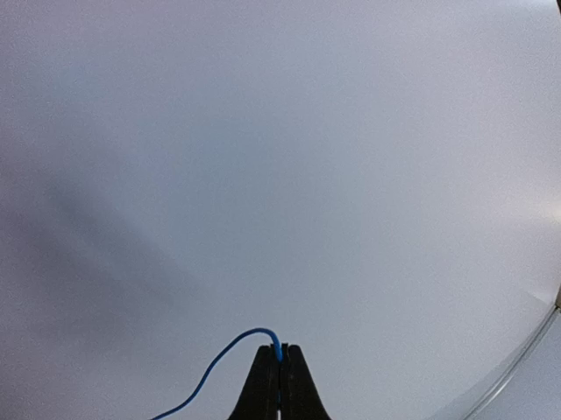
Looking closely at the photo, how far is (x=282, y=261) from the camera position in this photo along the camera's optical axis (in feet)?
0.62

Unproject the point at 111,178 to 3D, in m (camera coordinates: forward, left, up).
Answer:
(0.138, 0.086, 0.014)

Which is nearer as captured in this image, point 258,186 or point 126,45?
point 126,45

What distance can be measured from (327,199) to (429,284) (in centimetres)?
15.7

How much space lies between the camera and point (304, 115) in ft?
0.53

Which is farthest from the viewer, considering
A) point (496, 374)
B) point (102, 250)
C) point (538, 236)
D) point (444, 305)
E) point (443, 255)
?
point (496, 374)

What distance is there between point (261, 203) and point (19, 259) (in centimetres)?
15.4

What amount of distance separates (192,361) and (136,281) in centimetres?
8.0

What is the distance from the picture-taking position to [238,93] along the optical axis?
0.14 m

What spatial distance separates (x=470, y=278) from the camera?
0.28 metres

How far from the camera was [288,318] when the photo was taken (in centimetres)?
20.7

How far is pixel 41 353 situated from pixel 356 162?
0.26 metres

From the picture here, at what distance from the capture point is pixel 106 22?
0.11 m

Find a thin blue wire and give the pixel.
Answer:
(212, 364)

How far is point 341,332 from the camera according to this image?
0.23 meters

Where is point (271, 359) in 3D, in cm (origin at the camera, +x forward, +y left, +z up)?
(8.1, 0.2, -4.6)

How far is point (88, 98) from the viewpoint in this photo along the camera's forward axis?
0.12 metres

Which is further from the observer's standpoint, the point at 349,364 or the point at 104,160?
the point at 349,364
